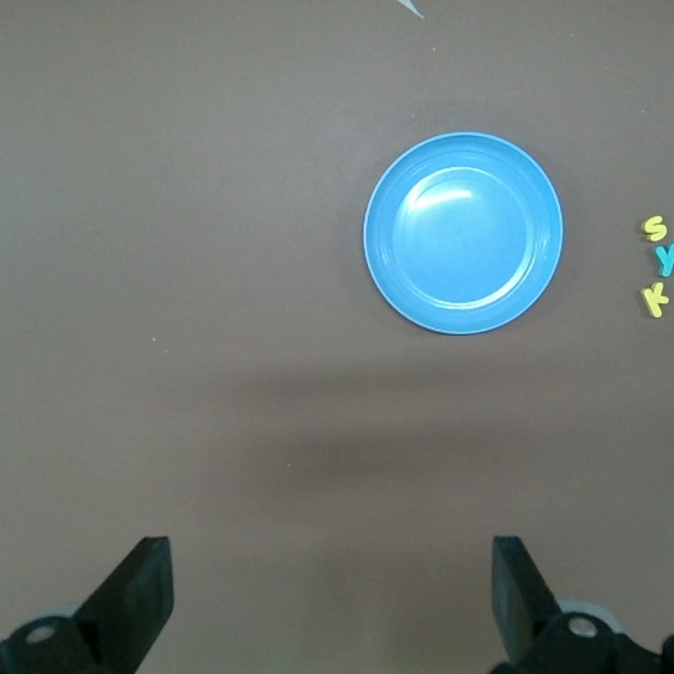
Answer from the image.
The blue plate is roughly 0.199 m across.
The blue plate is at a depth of 0.557 m.
